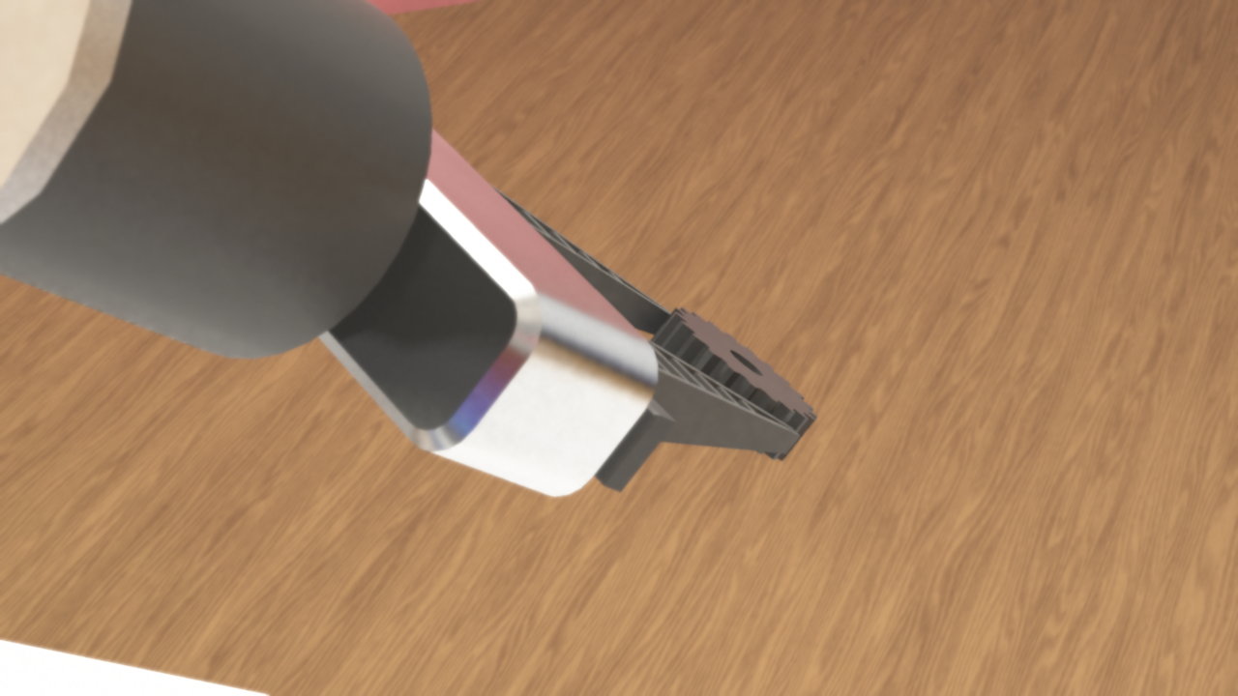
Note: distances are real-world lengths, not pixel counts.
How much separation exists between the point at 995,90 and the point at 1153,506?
38.69 inches

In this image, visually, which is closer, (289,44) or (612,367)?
(289,44)

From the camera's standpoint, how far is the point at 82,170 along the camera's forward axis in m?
0.368

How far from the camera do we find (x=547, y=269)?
42.8cm

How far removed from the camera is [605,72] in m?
3.436

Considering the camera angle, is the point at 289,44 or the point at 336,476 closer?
the point at 289,44

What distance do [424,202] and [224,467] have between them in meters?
2.198

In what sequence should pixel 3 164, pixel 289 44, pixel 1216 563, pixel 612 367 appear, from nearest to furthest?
pixel 3 164 → pixel 289 44 → pixel 612 367 → pixel 1216 563

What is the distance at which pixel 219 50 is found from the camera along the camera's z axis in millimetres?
379

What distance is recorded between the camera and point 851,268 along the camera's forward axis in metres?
2.948

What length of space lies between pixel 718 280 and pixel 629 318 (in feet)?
7.822

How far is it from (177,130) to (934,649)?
1.987 m

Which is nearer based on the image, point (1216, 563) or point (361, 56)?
point (361, 56)

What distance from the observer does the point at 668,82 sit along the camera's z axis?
11.177 feet

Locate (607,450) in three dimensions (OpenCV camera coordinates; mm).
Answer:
(-2, 16, 430)

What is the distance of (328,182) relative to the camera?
0.400m

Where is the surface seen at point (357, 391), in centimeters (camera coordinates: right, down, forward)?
(-26.2, 4.4, 271.4)

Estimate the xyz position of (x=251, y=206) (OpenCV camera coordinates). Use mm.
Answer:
(-53, -20, 391)

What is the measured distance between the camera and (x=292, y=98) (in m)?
0.391

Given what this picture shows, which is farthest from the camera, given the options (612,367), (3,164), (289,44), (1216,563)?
(1216,563)

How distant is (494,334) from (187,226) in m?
0.049

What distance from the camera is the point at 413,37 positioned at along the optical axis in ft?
11.635

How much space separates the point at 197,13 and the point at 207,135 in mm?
17
